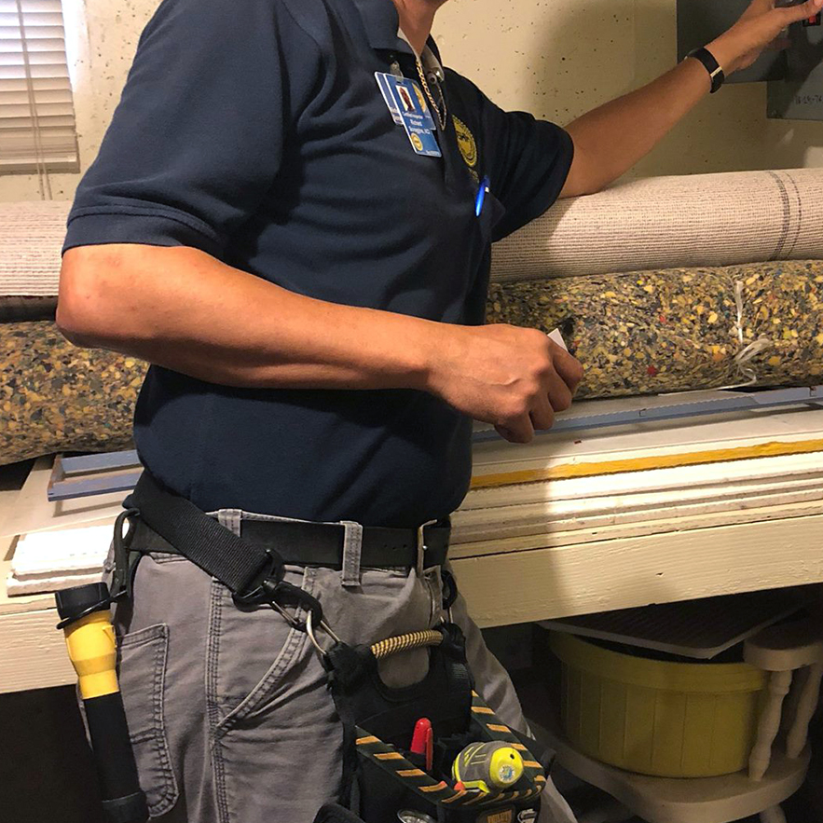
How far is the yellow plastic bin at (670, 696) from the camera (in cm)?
156.2
